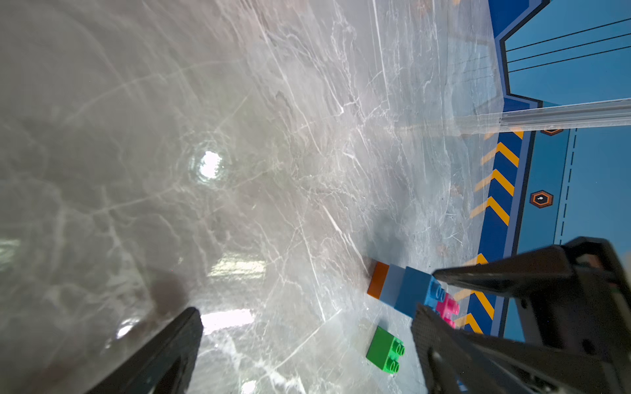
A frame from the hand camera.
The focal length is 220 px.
The forward offset of the orange brick @ [382, 267] from the gripper's fingertips along the tool axis is 10 centimetres.
Distance from the claw tips to the light-blue lego brick @ [421, 290] is estimated at 11 centimetres.
Lining my fingers up with the orange brick @ [382, 267] takes a sideways move of 7 centimetres right.
